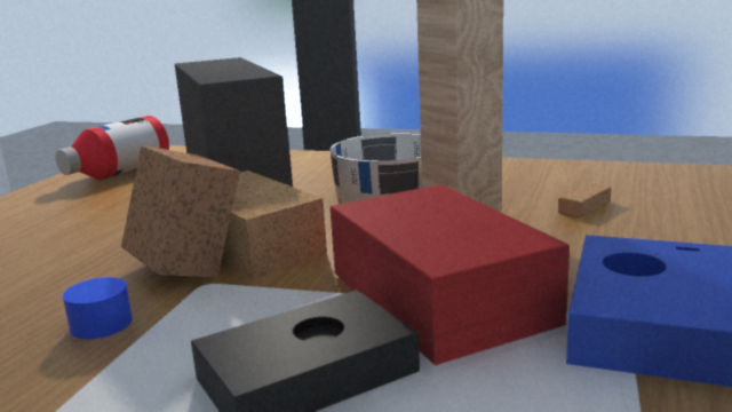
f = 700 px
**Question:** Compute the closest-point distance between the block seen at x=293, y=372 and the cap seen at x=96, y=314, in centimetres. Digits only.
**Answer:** 9.2

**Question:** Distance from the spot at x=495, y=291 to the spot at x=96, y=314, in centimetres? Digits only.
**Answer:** 25.4

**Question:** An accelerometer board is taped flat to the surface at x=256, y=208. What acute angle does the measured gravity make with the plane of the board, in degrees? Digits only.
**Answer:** 90

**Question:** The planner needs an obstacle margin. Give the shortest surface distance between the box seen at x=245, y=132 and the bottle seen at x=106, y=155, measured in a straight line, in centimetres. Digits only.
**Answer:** 4.7

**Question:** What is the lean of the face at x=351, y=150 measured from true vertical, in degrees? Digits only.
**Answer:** 3

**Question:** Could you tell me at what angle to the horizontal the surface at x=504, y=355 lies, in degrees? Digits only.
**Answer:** 0

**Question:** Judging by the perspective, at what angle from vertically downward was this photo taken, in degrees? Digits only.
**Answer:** 71

